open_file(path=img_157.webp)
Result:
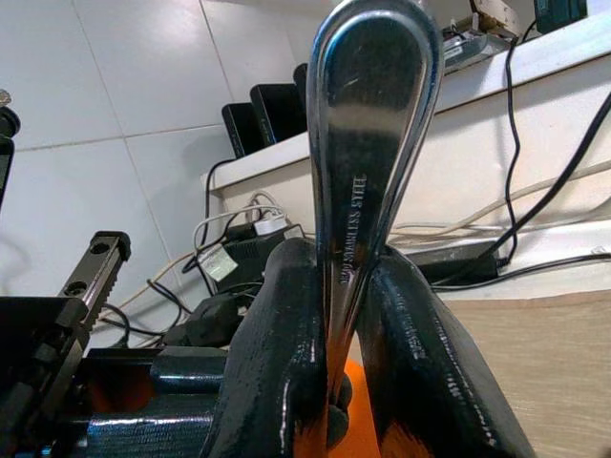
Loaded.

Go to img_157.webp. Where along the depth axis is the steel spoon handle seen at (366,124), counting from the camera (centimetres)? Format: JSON {"result_cm": 6.6}
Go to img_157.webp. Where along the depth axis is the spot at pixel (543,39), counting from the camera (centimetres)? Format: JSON {"result_cm": 36.9}
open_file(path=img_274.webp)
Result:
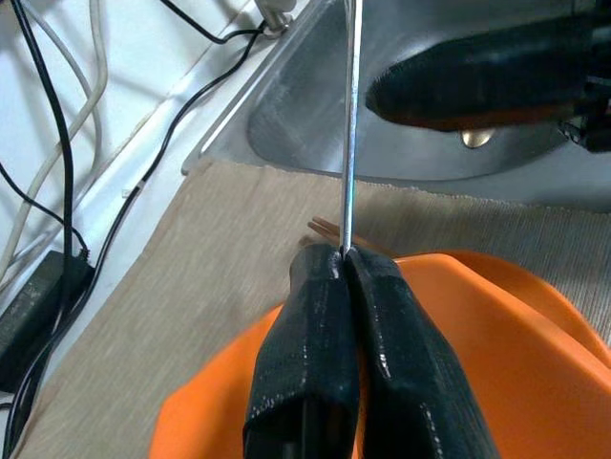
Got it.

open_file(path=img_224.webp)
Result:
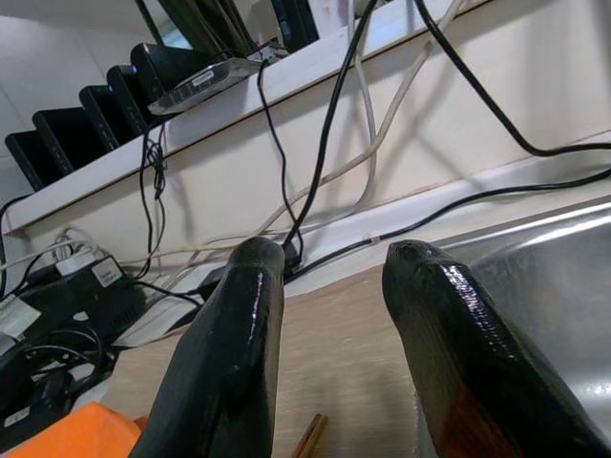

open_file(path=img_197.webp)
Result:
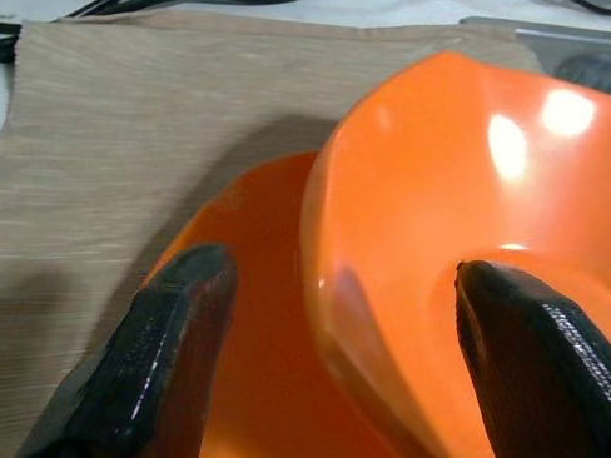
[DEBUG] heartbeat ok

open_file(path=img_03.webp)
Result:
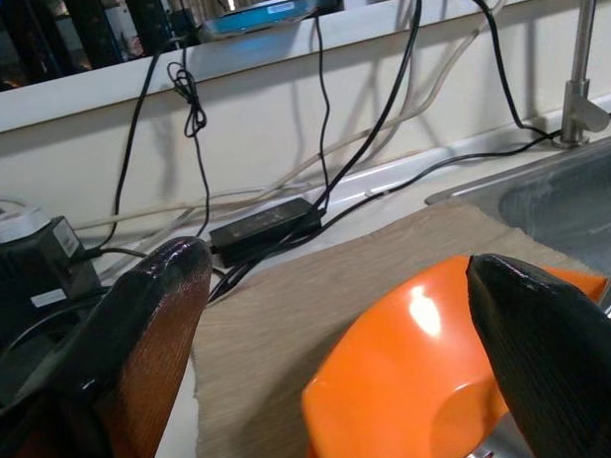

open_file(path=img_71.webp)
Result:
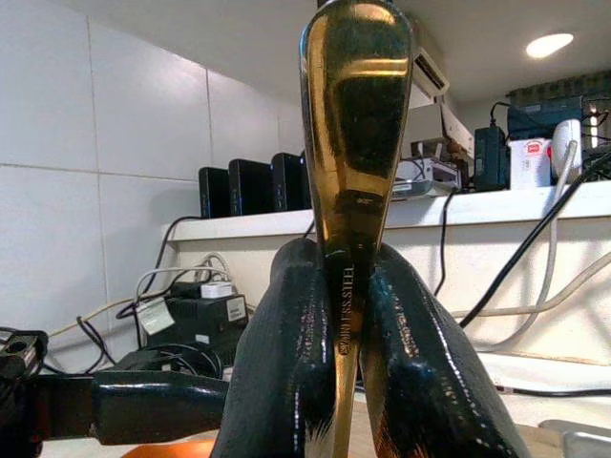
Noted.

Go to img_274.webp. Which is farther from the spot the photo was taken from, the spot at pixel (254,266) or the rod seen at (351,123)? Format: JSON {"result": "spot at pixel (254,266)"}
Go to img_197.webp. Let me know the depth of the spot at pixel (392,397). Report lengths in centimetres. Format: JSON {"result_cm": 9.9}
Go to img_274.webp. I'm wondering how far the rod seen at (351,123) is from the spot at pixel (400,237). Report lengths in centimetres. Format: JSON {"result_cm": 13.9}
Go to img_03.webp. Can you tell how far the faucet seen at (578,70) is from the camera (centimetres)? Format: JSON {"result_cm": 53.8}
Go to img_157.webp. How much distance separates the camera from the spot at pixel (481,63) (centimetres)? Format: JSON {"result_cm": 40.6}
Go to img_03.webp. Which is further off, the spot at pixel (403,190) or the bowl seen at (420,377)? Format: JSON {"result": "spot at pixel (403,190)"}
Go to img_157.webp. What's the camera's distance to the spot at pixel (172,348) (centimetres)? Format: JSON {"result_cm": 12.2}
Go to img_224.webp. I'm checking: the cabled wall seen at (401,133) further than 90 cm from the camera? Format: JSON {"result": false}
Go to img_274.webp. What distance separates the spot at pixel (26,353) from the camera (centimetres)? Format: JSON {"result_cm": 35.8}
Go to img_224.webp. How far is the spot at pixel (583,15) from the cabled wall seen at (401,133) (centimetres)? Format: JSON {"result_cm": 19.2}
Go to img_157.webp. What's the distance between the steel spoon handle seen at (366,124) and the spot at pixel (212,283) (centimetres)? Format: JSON {"result_cm": 62.8}
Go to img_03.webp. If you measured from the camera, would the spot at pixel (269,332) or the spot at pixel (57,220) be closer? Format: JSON {"result": "spot at pixel (269,332)"}
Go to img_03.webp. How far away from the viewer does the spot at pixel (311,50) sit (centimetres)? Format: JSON {"result_cm": 45.8}
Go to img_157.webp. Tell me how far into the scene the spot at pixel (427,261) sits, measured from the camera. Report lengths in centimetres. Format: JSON {"result_cm": 47.6}
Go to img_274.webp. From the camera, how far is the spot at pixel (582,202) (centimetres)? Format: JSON {"result_cm": 21.5}
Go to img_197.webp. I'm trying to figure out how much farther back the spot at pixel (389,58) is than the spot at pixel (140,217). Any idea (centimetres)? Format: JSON {"result_cm": 13.3}
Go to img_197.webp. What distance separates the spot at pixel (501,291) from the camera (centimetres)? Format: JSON {"result_cm": 8.5}
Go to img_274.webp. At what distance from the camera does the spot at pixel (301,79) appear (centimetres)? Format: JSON {"result_cm": 51.1}
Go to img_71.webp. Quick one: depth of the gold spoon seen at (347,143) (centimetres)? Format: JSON {"result_cm": 7.1}
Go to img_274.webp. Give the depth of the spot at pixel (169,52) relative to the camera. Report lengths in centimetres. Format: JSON {"result_cm": 48.4}
